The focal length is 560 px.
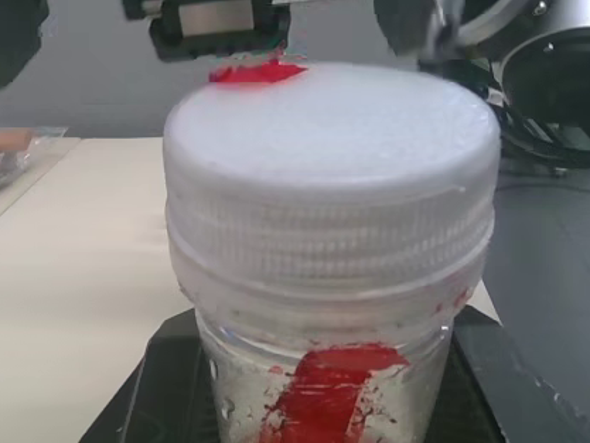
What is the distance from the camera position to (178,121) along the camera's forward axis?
61 mm

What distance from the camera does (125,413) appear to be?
2.35 inches

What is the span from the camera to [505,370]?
6.3cm

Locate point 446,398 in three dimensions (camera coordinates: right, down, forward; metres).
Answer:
(0.019, 0.022, 0.069)

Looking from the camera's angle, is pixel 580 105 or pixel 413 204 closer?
pixel 413 204

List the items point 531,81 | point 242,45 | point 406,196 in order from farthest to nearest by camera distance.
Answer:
point 531,81, point 242,45, point 406,196

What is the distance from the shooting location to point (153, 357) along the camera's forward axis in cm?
6.7

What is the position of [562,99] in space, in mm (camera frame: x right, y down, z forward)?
(125, -57, 271)

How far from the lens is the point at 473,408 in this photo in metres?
0.061

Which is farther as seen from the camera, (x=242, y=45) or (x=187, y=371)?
(x=242, y=45)

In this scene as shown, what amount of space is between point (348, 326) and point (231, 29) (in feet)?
0.347

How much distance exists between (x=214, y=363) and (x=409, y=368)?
23 mm

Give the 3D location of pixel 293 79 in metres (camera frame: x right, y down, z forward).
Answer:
(0.000, -0.017, 0.070)

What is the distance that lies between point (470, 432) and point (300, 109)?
41 mm

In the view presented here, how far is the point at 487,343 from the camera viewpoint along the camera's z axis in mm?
68

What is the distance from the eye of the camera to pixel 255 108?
0.063 metres

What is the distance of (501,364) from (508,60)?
23.1 centimetres

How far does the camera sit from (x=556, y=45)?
25.2 centimetres

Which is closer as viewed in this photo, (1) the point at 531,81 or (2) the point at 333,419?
(2) the point at 333,419

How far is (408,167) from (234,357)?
28 mm

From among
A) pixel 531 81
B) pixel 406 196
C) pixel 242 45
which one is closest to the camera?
pixel 406 196

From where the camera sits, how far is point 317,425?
2.42 inches
